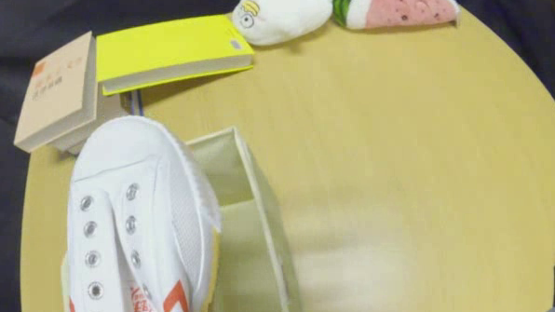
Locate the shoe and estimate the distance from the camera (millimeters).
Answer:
(132,236), 122 millimeters

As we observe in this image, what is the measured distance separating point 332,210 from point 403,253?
11.2 cm

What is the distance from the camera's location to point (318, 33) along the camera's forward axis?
548 mm

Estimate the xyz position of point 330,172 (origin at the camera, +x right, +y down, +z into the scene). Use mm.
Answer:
(71, 23, 401)

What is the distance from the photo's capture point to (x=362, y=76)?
47.9 centimetres

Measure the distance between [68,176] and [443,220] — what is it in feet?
2.00

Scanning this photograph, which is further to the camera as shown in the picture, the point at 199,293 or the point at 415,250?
the point at 415,250

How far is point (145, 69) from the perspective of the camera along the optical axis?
0.42 metres

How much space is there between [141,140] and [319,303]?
0.30 meters

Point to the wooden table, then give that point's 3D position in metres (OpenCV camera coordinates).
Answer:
(422, 170), at (0.204, 0.013, 0.382)

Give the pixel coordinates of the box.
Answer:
[267,274]

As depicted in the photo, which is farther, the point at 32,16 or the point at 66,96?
the point at 32,16

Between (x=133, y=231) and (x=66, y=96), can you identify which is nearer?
(x=133, y=231)

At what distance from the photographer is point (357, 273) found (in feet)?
1.08

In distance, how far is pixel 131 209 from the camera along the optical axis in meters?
0.13

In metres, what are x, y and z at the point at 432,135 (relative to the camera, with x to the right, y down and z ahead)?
(0.237, -0.045, 0.406)

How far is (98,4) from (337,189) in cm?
68.5

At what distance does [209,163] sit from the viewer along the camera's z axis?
28.4 centimetres

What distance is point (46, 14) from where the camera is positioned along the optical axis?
492 mm

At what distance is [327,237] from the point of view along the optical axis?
0.36m
